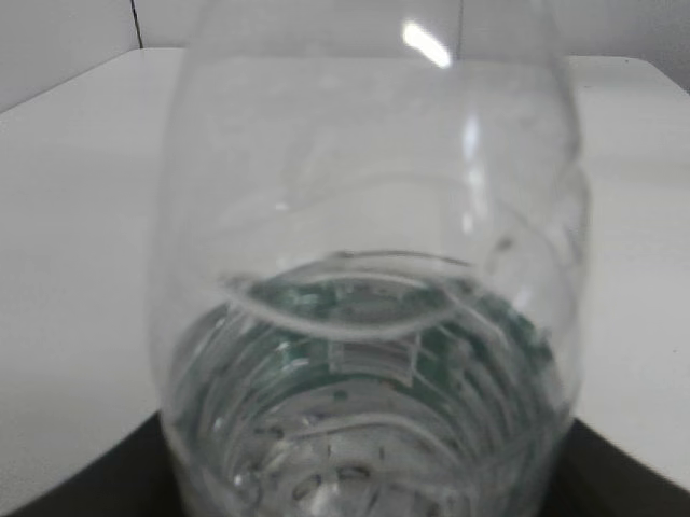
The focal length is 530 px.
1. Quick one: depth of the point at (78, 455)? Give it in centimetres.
Close to 17.4 centimetres.
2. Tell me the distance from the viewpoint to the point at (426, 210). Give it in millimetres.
Roughly 290 millimetres.
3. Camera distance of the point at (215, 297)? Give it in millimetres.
228 millimetres from the camera.
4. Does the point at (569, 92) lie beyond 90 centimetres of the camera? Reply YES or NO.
NO
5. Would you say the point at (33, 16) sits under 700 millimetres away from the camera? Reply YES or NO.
YES
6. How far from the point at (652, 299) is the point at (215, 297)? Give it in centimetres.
Estimated: 19.4 centimetres.
